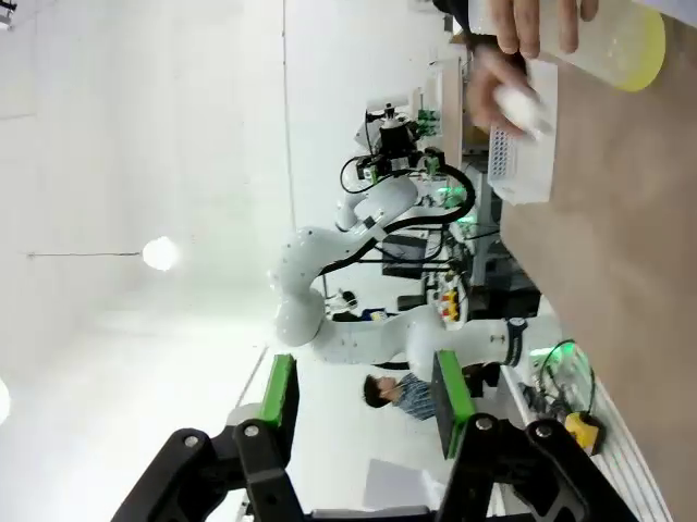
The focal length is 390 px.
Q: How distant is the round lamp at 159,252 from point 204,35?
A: 2.57 m
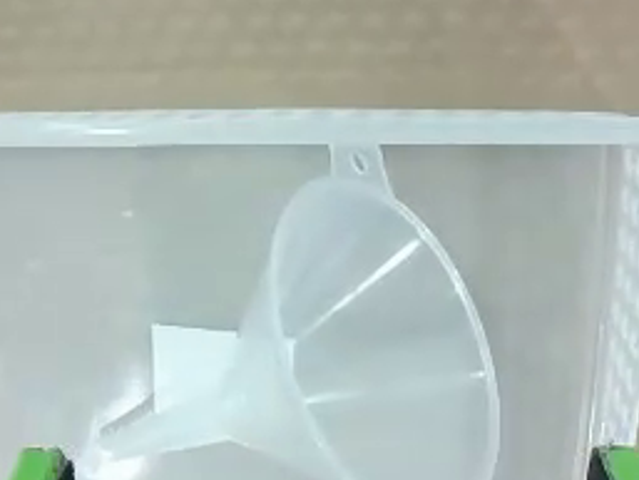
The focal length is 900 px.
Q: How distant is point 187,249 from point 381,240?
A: 0.06 m
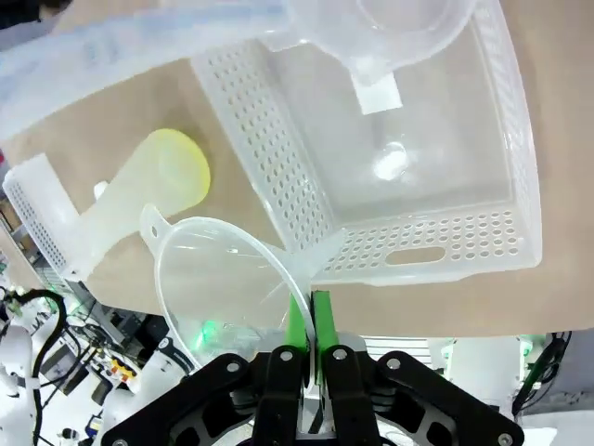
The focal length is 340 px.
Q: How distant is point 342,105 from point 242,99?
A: 0.09 m
